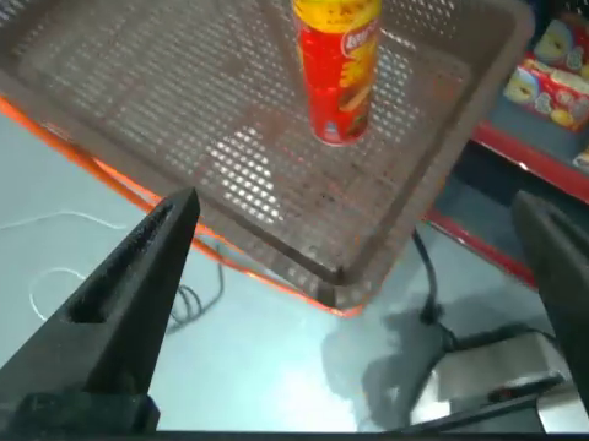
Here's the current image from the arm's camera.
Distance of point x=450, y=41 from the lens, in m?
0.430m
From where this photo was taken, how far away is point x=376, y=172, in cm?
41.7cm
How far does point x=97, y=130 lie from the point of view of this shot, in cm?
45.9cm
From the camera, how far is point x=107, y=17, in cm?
50.6cm
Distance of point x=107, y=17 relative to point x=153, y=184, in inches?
10.9in
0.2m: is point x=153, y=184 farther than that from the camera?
yes
